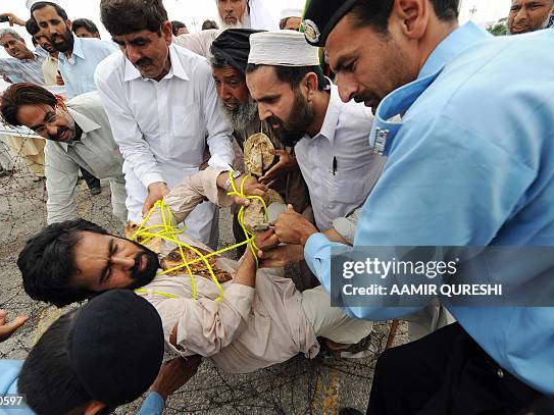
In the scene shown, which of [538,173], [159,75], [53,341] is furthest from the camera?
[159,75]

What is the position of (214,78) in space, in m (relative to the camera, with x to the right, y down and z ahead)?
(-0.49, -1.02, 2.53)

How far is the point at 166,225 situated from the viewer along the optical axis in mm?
2066

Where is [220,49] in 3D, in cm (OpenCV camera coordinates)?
(-42, -117, 236)

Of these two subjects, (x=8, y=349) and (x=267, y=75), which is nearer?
(x=267, y=75)

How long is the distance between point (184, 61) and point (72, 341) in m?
2.26

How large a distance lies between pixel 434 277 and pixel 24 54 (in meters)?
8.07

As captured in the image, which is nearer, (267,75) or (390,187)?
(390,187)

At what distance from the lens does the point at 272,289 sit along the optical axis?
2008 millimetres

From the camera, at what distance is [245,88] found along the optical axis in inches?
96.5

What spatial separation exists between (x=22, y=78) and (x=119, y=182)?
4.54 meters

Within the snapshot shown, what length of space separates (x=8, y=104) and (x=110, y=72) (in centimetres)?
88

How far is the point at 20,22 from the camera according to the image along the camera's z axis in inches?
225

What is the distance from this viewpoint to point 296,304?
77.2 inches

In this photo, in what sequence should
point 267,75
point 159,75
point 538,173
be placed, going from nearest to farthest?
point 538,173 < point 267,75 < point 159,75

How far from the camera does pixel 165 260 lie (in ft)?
6.66

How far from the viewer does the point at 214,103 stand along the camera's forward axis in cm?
272

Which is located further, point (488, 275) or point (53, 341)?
point (53, 341)

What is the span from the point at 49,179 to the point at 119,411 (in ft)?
6.91

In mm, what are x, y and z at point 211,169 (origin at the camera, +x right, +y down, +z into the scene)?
(-458, -264, 2239)

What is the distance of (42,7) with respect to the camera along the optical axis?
401 cm

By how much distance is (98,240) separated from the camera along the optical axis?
69.9 inches

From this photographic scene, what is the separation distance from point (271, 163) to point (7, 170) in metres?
7.53
